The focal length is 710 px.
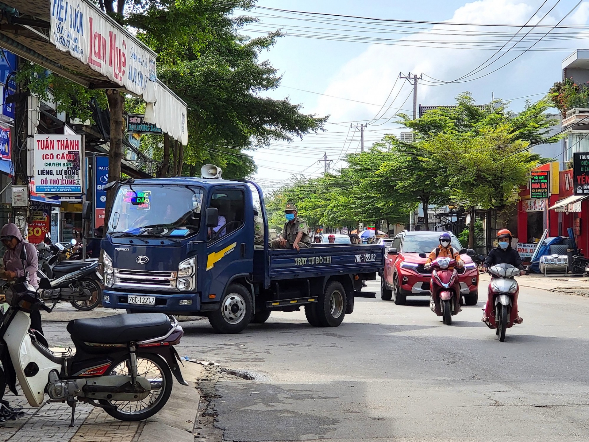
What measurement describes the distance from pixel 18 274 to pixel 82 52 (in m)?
3.26

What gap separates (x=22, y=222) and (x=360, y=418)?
1071 centimetres

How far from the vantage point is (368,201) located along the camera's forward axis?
4778cm

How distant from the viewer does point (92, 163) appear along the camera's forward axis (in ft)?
88.2

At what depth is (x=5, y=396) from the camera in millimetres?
6469

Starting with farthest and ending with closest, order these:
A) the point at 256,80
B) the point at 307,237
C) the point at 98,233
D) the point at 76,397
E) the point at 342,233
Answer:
the point at 342,233 > the point at 256,80 > the point at 98,233 > the point at 307,237 > the point at 76,397

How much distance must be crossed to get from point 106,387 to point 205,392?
1908 millimetres

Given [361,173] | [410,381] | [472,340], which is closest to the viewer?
[410,381]

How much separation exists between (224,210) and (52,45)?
451 cm

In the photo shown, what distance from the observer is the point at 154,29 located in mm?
14438

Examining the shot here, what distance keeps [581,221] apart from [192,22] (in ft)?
91.5

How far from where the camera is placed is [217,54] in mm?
24859

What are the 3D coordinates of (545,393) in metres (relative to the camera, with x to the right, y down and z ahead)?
(2.55, 1.74, 7.23)

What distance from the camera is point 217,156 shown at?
34.9m

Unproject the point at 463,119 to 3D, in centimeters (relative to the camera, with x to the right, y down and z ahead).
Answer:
(1027, -615, 4338)

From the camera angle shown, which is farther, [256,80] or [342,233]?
[342,233]

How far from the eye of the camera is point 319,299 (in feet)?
42.7

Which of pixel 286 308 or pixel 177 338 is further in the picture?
pixel 286 308

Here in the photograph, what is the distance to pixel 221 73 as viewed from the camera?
2284 centimetres

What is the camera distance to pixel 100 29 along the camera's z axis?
7.58 metres

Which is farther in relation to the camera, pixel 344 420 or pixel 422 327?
pixel 422 327

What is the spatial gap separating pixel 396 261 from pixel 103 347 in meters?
13.1

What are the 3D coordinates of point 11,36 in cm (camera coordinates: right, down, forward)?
(-297, -193, 750)
